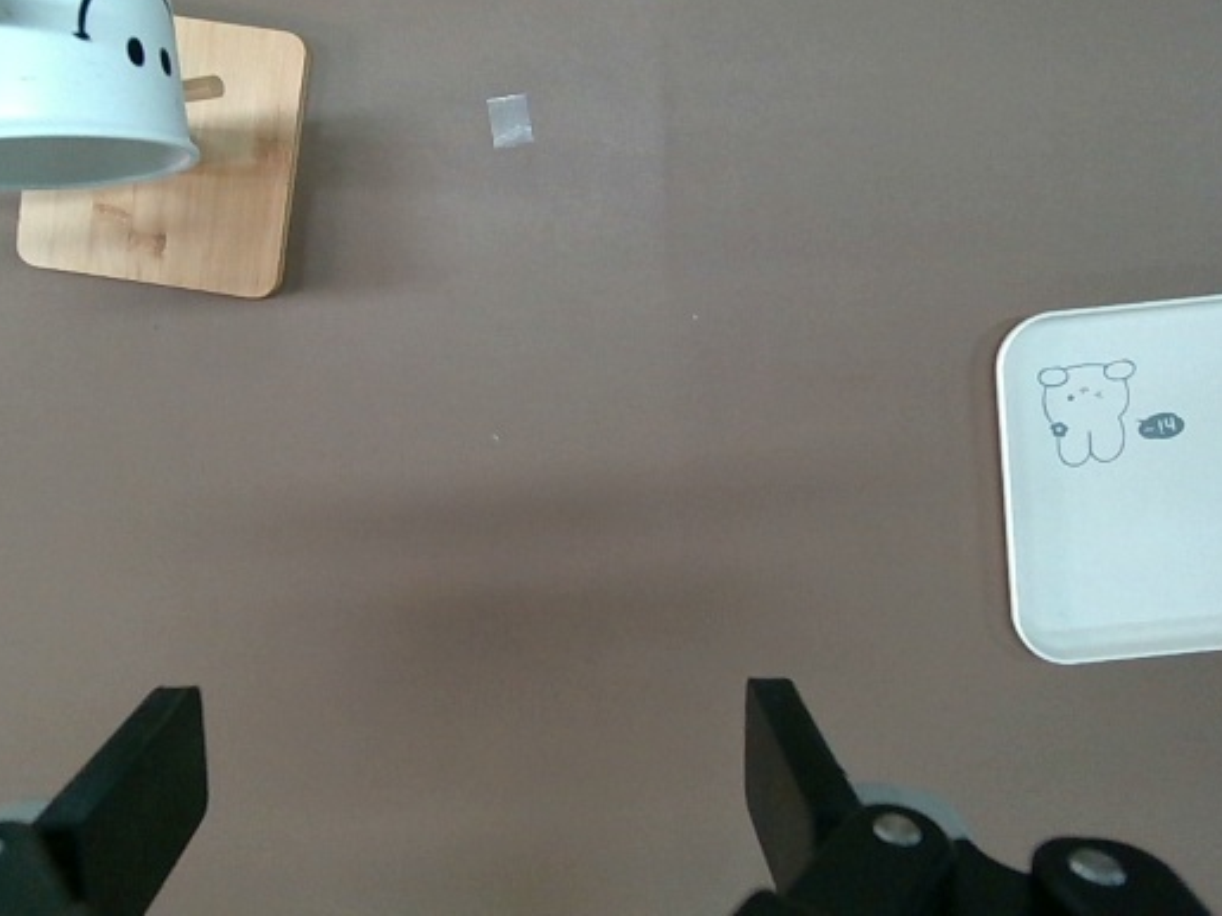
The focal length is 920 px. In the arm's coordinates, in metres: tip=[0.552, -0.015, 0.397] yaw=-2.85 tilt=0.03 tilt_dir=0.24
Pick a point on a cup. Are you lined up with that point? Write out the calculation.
Cup: pixel (22, 17)
Spot straight below the gripper: (540, 401)
Gap right in the picture ~ -0.143 m
Gap up in the picture ~ 0.156 m
Picture right, in the arm's axes = (cos(yaw), sin(yaw)) = (cos(-2.85), sin(-2.85)) = (-0.958, -0.287)
Picture up, in the arm's axes = (-sin(yaw), cos(yaw)) = (0.287, -0.958)
Move = gap right * picture right + gap up * picture up = -0.143 * (-0.958, -0.287) + 0.156 * (0.287, -0.958) = (0.182, -0.108) m
Goal = tip + move = (0.552, -0.015) + (0.182, -0.108) = (0.734, -0.123) m
Distance to move = sqrt(0.182**2 + (-0.108)**2) = 0.212 m
Lined up (within 0.02 m)? 0.212 >= 0.02, so no
